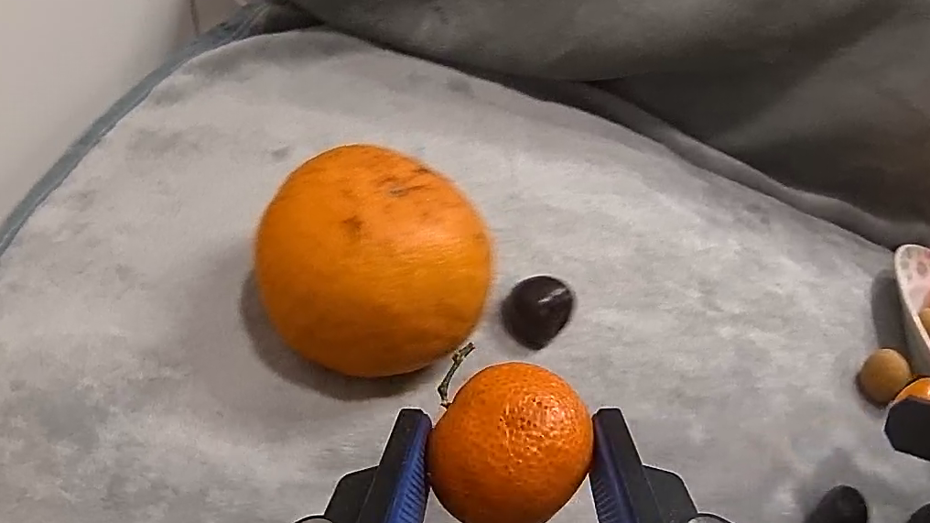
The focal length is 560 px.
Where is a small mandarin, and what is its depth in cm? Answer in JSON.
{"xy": [511, 462], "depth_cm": 10.0}
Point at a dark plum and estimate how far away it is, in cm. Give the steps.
Position in the image: (541, 310)
Edge pixels: (509, 337), (564, 282)
Span in the image = √((564 − 509)² + (337 − 282)²) = 78 px
Real span ≈ 2.7 cm
Depth = focal length × real span ÷ span in the image = 560 × 2.7 ÷ 78 = 19.4 cm
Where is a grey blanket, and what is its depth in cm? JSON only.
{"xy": [65, 451], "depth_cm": 11.1}
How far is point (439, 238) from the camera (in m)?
0.148
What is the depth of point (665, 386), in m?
0.203
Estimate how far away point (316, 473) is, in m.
0.139
